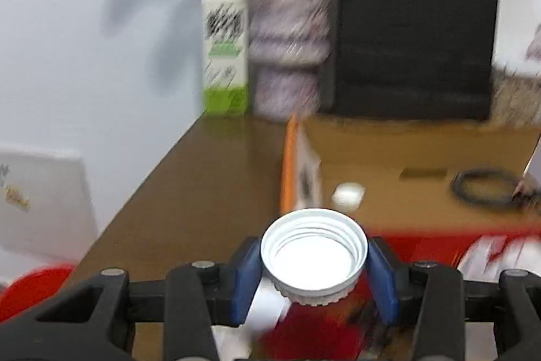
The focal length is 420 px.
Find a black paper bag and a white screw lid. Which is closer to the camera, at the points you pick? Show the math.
Black paper bag: pixel (417, 27), depth ≈ 62.8 cm
White screw lid: pixel (314, 259), depth ≈ 14.4 cm
Comparison: 14.4 < 62.8
Closer: white screw lid
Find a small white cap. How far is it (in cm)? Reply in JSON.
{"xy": [348, 196], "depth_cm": 43.8}
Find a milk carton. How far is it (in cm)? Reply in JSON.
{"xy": [225, 49], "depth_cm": 66.7}
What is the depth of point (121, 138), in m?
0.847
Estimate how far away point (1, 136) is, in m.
0.864
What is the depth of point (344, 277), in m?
0.137
